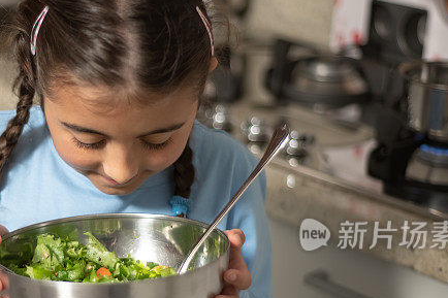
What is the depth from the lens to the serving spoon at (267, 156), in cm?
81.0
